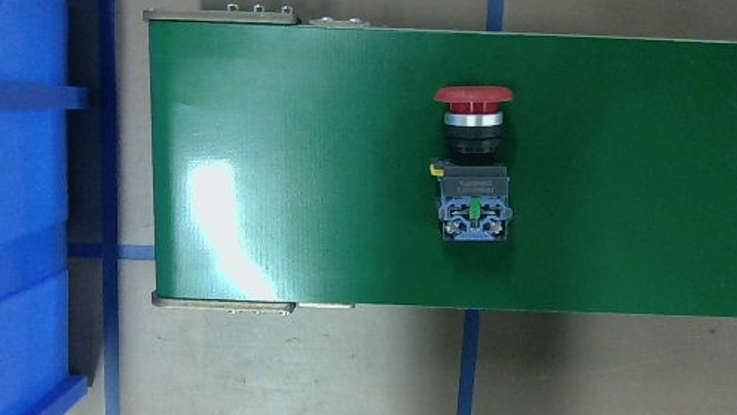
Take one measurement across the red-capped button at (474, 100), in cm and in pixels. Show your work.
Real size ≈ 3.8 cm
Endpoints: (436, 100), (510, 100)
Apparent size = 510 − 436 = 74 px
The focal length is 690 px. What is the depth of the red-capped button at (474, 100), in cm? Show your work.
Distance = focal length × real size / apparent size = 690 × 3.8 / 74 = 35.4 cm
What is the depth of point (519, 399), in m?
0.466
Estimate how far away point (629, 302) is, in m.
0.379
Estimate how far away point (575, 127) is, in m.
0.364
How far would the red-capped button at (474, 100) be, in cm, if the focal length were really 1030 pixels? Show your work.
Distance = focal length × real size / apparent size = 1030 × 3.8 / 74 = 52.9 cm
